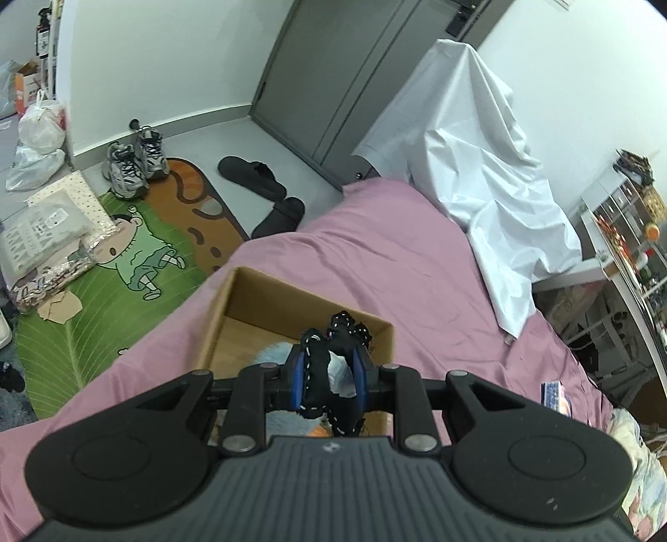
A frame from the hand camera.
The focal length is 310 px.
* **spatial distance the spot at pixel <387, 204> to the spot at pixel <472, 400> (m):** 0.531
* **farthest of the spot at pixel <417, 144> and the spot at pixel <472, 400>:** spot at pixel <417, 144>
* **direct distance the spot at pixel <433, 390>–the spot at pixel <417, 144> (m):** 0.643
